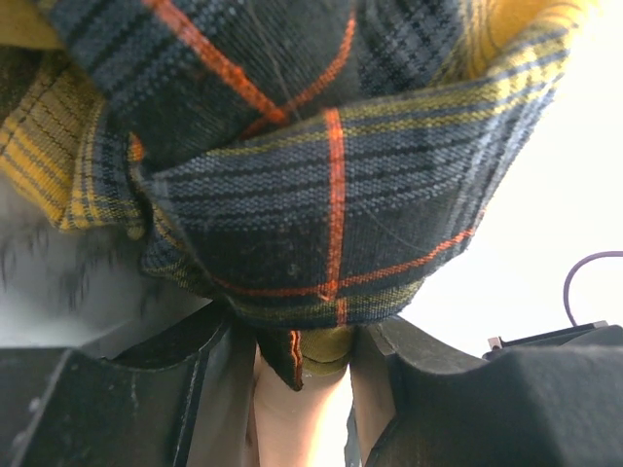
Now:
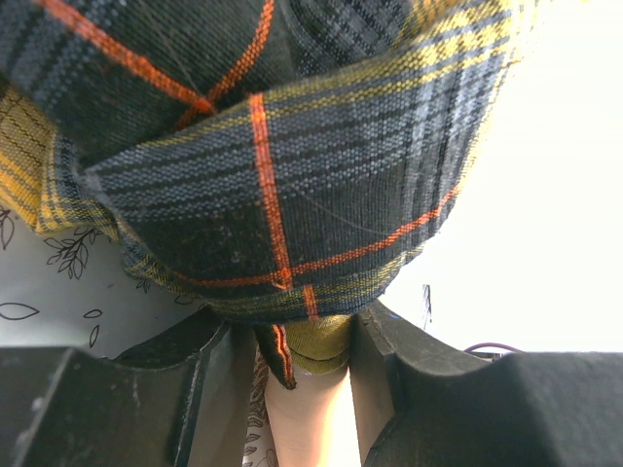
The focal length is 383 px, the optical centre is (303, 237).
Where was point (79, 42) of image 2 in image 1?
[180, 47]
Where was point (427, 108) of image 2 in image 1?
[490, 137]
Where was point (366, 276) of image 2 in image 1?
[399, 289]
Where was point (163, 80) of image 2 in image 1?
[250, 90]
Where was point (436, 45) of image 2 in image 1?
[510, 78]
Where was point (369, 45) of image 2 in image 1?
[422, 63]
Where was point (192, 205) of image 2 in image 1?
[260, 218]
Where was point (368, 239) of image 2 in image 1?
[413, 256]
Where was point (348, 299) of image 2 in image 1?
[378, 309]
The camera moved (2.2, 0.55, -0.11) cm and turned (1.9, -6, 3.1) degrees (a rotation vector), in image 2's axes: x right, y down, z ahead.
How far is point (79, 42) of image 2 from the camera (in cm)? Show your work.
Match in image 1: (180, 47)
Lens distortion: small
Corrected for the turn = (180, 47) rotated by (-1.9, 6, -3.1) degrees = (215, 73)
Disparity in x = 215 − 79 = 136 px
Pixels from centre = 215 − 303 = -88 px
Depth = (focal length × move right − pixels from centre × move ahead) / disparity = (383 × 2.2 − (-88) × (-0.11)) / 136 = (842.6 − 9.68) / 136 = 832.92 / 136 = 6.1 cm
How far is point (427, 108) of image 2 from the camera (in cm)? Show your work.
Match in image 1: (490, 137)
Lens distortion: small
Corrected for the turn = (490, 137) rotated by (-1.9, 6, -3.1) degrees = (535, 133)
Disparity in x = 535 − 427 = 108 px
Pixels from centre = 535 − 303 = 232 px
Depth = (focal length × move right − pixels from centre × move ahead) / disparity = (383 × 2.2 − 232 × (-0.11)) / 108 = (842.6 − (-25.52)) / 108 = 868.12 / 108 = 8.0 cm
